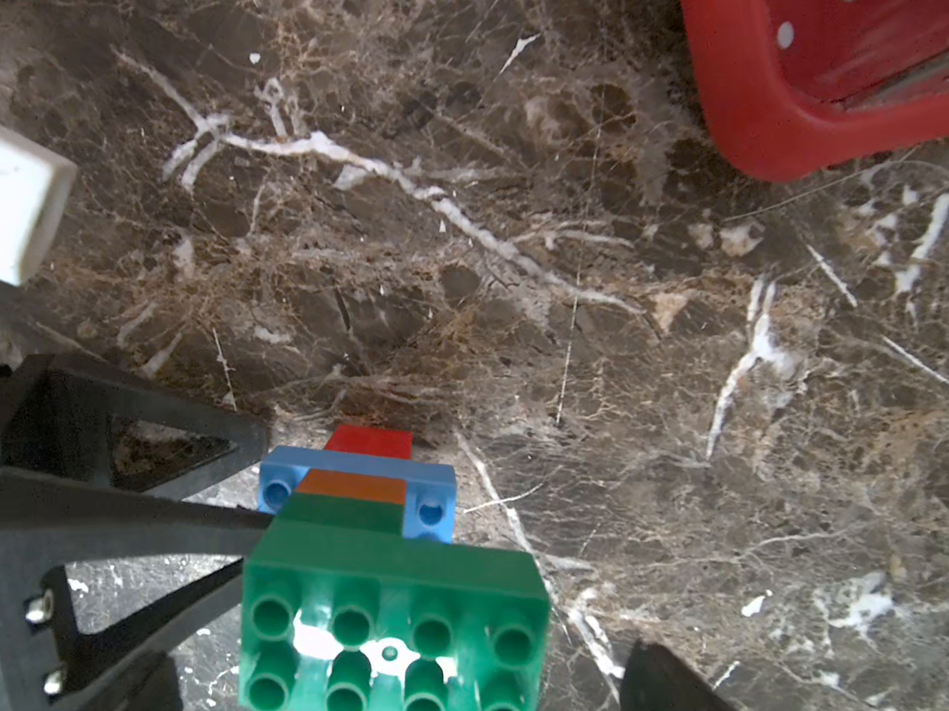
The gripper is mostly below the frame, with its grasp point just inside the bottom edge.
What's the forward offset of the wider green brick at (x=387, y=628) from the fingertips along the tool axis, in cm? 1.1 cm.
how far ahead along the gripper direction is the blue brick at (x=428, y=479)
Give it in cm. 7.4 cm.
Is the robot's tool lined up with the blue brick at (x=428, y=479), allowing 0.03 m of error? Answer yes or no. Yes.
